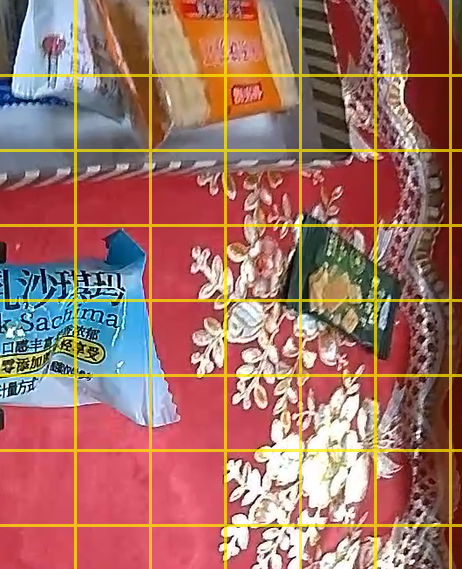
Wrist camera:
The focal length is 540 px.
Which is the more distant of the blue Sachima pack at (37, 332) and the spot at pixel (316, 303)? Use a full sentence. Of the blue Sachima pack at (37, 332) and the spot at pixel (316, 303), the one with the larger depth is the spot at pixel (316, 303).
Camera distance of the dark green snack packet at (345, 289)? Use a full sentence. Measured from the camera, the dark green snack packet at (345, 289) is 29.8 cm away.
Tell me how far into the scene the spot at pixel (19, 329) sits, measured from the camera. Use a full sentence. In this image, the depth of the spot at pixel (19, 329) is roughly 10.2 cm.
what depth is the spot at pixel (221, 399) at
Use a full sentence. Measured from the camera, the spot at pixel (221, 399) is 25.8 cm away.
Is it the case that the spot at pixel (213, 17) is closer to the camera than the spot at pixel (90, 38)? No.
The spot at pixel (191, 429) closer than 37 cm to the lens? Yes.
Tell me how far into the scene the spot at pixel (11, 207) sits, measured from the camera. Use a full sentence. The spot at pixel (11, 207) appears at a camera distance of 19.3 cm.
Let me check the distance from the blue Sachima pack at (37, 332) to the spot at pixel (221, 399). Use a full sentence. The real-world distance between the blue Sachima pack at (37, 332) and the spot at pixel (221, 399) is approximately 16.4 cm.
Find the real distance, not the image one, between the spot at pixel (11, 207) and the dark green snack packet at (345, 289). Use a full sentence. The 3D distance between the spot at pixel (11, 207) and the dark green snack packet at (345, 289) comes to 18.4 cm.
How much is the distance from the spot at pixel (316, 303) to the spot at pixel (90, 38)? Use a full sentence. The spot at pixel (316, 303) and the spot at pixel (90, 38) sit about 17.8 cm from each other.
